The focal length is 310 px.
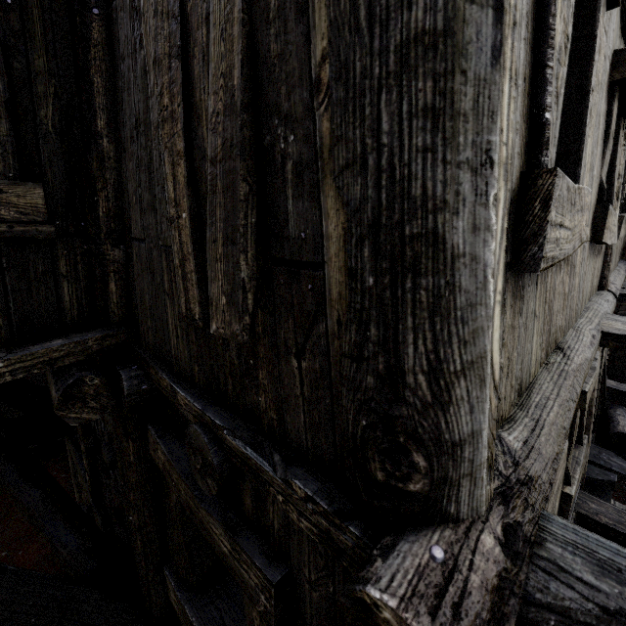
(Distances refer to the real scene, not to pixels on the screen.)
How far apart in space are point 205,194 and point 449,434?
3.93 feet

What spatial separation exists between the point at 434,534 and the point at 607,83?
3403 millimetres

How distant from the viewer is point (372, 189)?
0.70 meters

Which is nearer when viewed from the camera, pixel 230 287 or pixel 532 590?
pixel 532 590

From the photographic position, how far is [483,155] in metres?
0.65

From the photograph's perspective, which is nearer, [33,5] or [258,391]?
[258,391]

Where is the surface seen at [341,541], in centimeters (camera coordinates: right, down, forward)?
(8, 62, 86)

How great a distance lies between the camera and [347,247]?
78 centimetres

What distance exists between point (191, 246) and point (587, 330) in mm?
2719

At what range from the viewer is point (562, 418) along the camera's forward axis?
4.22 feet

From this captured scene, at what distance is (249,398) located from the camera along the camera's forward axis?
50.3 inches

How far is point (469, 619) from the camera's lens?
2.00 feet

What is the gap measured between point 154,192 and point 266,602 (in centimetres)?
197

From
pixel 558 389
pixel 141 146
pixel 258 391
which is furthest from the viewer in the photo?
pixel 141 146

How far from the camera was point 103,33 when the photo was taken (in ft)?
6.37

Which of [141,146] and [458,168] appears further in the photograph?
[141,146]

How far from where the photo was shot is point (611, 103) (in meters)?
2.49

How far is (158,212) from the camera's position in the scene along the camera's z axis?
1.61m

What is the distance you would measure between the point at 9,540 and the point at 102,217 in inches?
476

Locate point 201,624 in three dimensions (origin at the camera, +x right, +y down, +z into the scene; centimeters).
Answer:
(-74, 205, 206)

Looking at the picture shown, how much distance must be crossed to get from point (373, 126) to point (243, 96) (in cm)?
50

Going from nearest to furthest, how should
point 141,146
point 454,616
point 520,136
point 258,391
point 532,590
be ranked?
point 454,616 < point 532,590 < point 520,136 < point 258,391 < point 141,146

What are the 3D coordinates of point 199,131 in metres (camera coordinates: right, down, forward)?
(-0.45, -0.72, 1.24)
